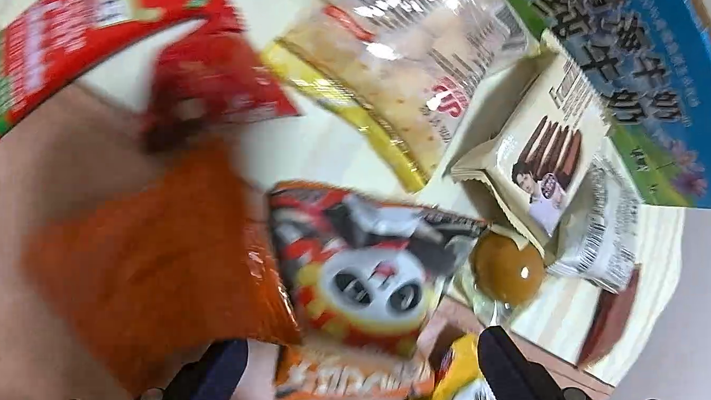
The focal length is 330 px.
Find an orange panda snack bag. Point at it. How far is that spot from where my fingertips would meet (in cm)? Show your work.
Where the fingertips would meet: at (360, 322), depth ≈ 13.1 cm
Orange panda snack bag: at (366, 267), depth ≈ 13.7 cm
Forward = object depth - fingertip depth = 13.7 - 13.1 = 0.6 cm
Right of the fingertips ≈ 0.3 cm
Down from the fingertips ≈ -2.2 cm
Total distance = √(forward² + right² + down²) = √(0.6² + 0.3² + (-2.2)²) = 2.3 cm
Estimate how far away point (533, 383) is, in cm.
7.4
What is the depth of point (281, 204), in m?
0.13
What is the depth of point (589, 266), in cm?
17.4
